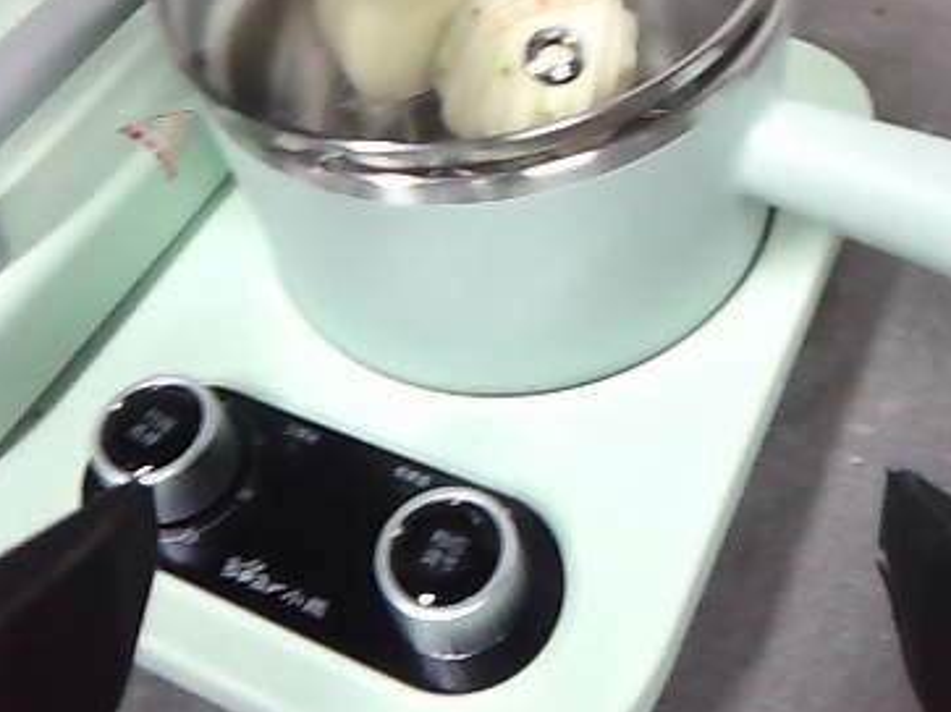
<question>distance left right from fingers to the white ribbed bun seen at (540, 40)?</question>
<answer>Right: 0.6 centimetres</answer>
<question>Homework: in the wrist camera image, how far above or below the gripper axis is the white ribbed bun seen at (540, 40)?</question>
<answer>Up: 0.8 centimetres</answer>
<question>What's the lateral misalignment of the pot seen at (535, 260) relative to the jaws?</question>
<answer>Right: 0.5 centimetres</answer>
